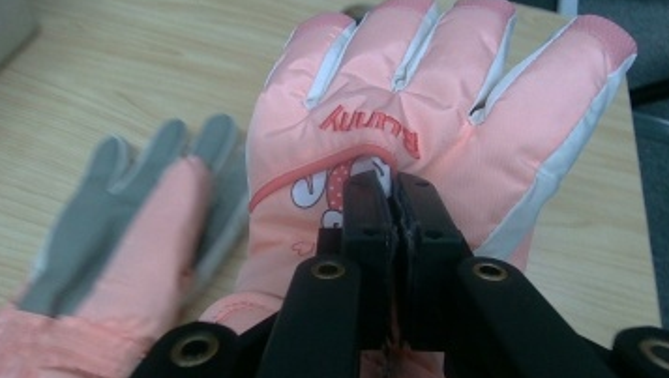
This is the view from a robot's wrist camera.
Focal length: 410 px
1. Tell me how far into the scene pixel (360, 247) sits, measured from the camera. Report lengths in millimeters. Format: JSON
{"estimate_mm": 78}
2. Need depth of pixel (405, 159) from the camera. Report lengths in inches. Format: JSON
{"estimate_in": 4.9}
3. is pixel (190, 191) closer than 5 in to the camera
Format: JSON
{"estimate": false}
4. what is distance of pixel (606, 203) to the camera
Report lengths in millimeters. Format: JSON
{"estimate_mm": 298}
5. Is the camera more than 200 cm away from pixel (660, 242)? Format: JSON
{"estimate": false}
